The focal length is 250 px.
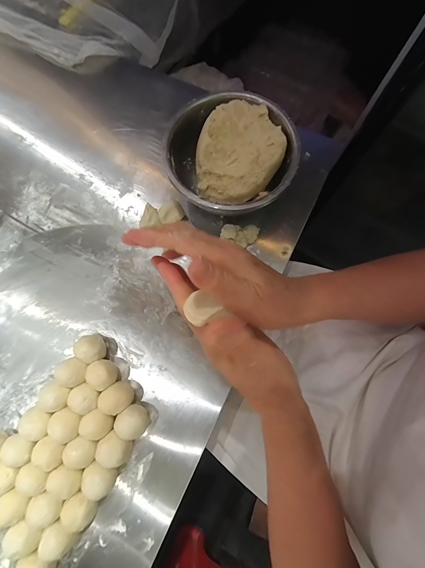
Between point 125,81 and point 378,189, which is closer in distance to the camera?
point 125,81

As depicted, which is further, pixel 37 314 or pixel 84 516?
pixel 37 314

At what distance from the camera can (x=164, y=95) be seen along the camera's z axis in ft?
1.646

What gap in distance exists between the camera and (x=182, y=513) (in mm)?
1017

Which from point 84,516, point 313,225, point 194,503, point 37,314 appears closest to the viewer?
point 84,516

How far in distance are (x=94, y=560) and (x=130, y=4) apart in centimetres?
103.9

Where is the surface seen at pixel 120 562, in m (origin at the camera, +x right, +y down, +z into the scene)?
(-0.126, 0.379, 0.348)

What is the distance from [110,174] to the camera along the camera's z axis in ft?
1.566

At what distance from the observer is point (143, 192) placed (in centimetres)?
46.5

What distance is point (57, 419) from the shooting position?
35.0 centimetres

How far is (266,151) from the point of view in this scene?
389 mm

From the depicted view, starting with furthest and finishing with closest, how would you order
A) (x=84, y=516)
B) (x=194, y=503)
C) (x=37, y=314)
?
(x=194, y=503)
(x=37, y=314)
(x=84, y=516)

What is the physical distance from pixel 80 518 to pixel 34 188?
519mm

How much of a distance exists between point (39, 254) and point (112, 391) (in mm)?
271

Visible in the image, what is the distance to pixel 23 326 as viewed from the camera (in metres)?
0.417

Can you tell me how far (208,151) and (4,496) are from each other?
55.0 centimetres

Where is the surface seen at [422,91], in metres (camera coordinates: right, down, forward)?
(0.386, -0.352, 0.469)

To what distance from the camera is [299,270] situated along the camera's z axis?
19.74 inches

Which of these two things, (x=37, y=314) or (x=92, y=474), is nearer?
(x=92, y=474)

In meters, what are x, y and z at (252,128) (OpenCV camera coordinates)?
(0.062, -0.239, 0.393)

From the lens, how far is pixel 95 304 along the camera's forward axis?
41.8 cm

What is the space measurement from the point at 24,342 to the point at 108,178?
316mm

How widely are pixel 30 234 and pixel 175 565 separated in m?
1.164
